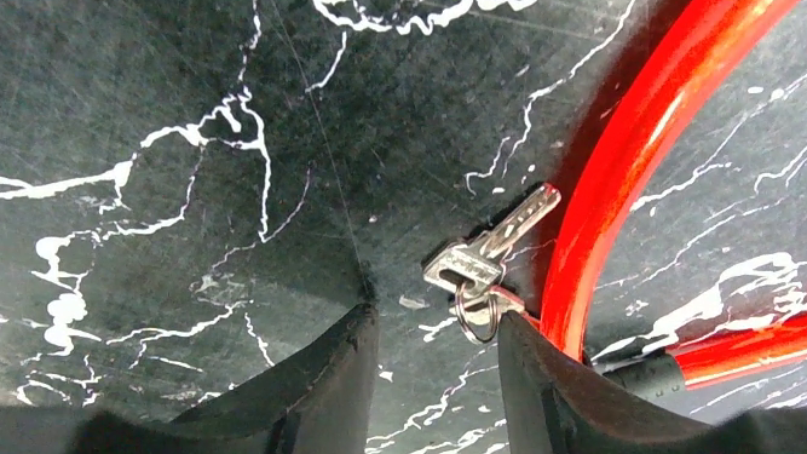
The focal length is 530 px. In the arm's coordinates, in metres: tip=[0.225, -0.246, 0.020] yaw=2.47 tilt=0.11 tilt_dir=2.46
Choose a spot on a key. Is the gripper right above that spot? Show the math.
Key: at (490, 252)
Spot straight below the gripper: (432, 304)
Offset right in the image ≈ 0.016 m
Offset up in the image ≈ 0.024 m
Image right, in the arm's axes = (cos(yaw), sin(yaw)) = (cos(2.47), sin(2.47)) = (-0.783, 0.622)
Image up, in the arm's axes = (-sin(yaw), cos(yaw)) = (-0.622, -0.783)
Move = offset right × image right + offset up × image up = 0.016 × (-0.783, 0.622) + 0.024 × (-0.622, -0.783) = (-0.027, -0.009) m
Target = tip + move = (0.225, -0.246) + (-0.027, -0.009) = (0.198, -0.255) m
Distance to move = √((-0.027)² + (-0.009)²) = 0.028 m
Lined up (within 0.02 m)? 0.028 ≥ 0.02, so no
